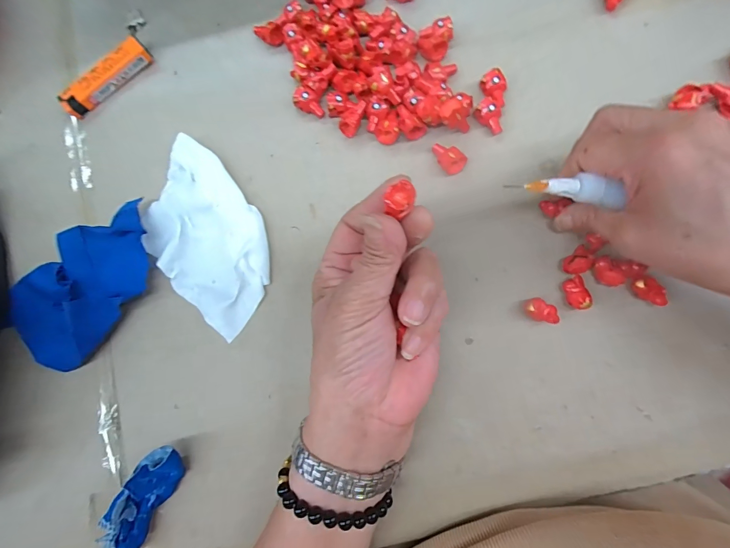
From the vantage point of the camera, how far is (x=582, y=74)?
0.266 m

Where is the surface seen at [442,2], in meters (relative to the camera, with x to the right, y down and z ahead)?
(0.061, -0.214, 0.290)

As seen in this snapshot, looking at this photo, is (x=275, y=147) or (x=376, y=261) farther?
(x=275, y=147)

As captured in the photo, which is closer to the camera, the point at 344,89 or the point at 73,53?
the point at 344,89

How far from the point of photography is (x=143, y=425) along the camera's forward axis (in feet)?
0.847

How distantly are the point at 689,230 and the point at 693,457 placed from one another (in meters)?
0.153

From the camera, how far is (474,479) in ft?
0.782

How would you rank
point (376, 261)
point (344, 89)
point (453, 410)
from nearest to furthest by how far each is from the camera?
1. point (376, 261)
2. point (453, 410)
3. point (344, 89)

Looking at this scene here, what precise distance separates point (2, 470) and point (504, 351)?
364 millimetres

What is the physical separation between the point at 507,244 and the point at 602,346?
0.088 m

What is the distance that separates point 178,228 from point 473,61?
0.823 feet

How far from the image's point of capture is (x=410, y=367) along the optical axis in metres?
0.194

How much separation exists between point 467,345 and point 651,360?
11.3 centimetres

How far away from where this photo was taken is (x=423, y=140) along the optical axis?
0.270m

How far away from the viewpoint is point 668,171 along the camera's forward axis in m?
0.170

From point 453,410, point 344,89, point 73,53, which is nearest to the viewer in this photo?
point 453,410

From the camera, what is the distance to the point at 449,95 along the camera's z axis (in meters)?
0.262

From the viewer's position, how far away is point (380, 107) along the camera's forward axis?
26.7cm

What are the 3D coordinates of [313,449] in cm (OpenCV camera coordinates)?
(-2.7, 9.2, 19.2)

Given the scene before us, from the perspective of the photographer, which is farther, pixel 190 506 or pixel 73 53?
pixel 73 53

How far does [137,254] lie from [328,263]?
0.486ft

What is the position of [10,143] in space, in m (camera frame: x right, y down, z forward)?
(-0.283, -0.104, 0.295)

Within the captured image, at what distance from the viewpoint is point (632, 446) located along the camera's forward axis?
0.229 metres
